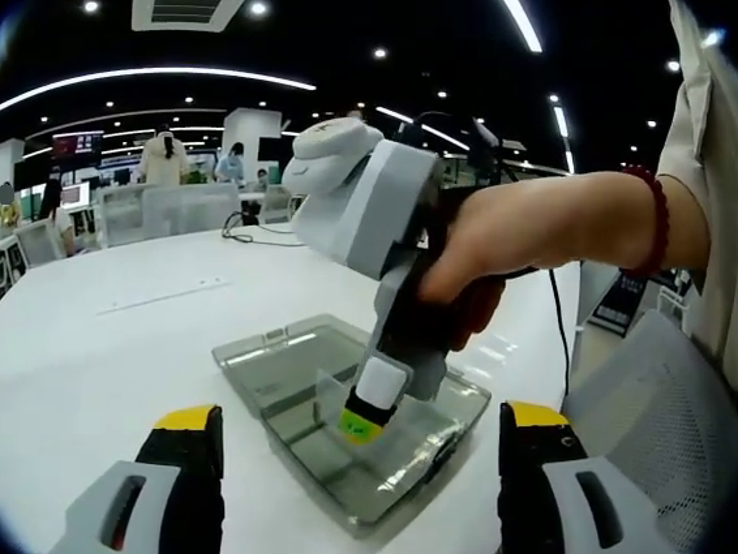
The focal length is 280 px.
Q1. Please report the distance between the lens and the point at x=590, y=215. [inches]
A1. 3.6 inches

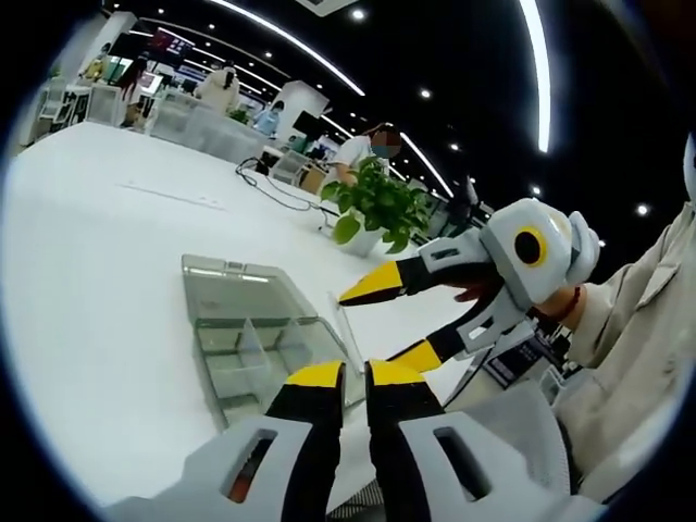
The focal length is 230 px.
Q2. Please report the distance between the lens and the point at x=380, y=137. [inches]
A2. 56.1 inches

